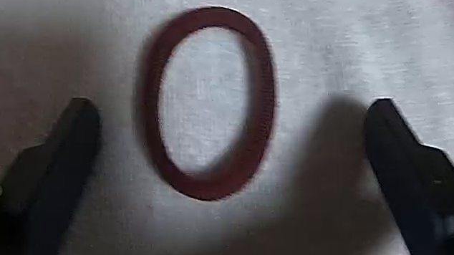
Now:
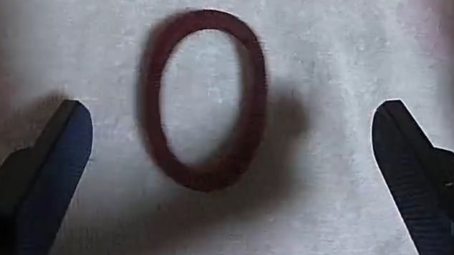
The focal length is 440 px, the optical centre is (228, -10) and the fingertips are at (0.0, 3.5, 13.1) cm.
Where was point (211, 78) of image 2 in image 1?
[216, 79]
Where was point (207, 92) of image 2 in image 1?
[211, 94]
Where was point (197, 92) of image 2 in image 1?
[200, 94]
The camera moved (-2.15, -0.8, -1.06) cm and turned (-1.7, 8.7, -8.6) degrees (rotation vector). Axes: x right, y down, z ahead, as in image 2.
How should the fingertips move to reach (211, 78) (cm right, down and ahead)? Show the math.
Match in image 1: (216, 79)
Lens distortion: small
With the camera's turn undone = (216, 79) rotated by (1.7, -8.7, 8.6) degrees = (136, 59)
Shift in x = 136 − 211 = -75 px
Pixels from centre = 136 − 228 = -92 px
Depth = (focal length × move right − pixels from centre × move ahead) ÷ shift = (440 × (-2.15) − (-92) × (-1.06)) ÷ (-75) = (-946 − 97.52) ÷ (-75) = -1043.52 ÷ (-75) = 13.9 cm
Right of the camera = (x − centre x) × depth ÷ focal length = (211 − 228) × 13.9 ÷ 440 = -0.5 cm
Down from the camera = (y − centre y) × depth ÷ focal length = (78 − (-10)) × 13.9 ÷ 440 = 2.8 cm
From the fingertips = (right, down, depth) − fingertips = (-0.5, 2.8, 13.9) − (0.0, 3.5, 13.1) = (-0.5, -0.7, 0.8) cm
Between the fingers? maybe
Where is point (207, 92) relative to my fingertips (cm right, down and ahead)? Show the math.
Match in image 1: (211, 94)
Lens distortion: small
With the camera's turn undone = (211, 94) rotated by (1.7, -8.7, 8.6) degrees = (129, 73)
Shift in x = 129 − 207 = -78 px
Pixels from centre = 129 − 228 = -99 px
Depth = (focal length × move right − pixels from centre × move ahead) ÷ shift = (440 × (-2.15) − (-99) × (-1.06)) ÷ (-78) = (-946 − 104.94) ÷ (-78) = -1050.94 ÷ (-78) = 13.5 cm
Right of the camera = (x − centre x) × depth ÷ focal length = (207 − 228) × 13.5 ÷ 440 = -0.6 cm
Down from the camera = (y − centre y) × depth ÷ focal length = (92 − (-10)) × 13.5 ÷ 440 = 3.1 cm
From the fingertips = (right, down, depth) − fingertips = (-0.6, 3.1, 13.5) − (0.0, 3.5, 13.1) = (-0.6, -0.4, 0.4) cm
Between the fingers? maybe
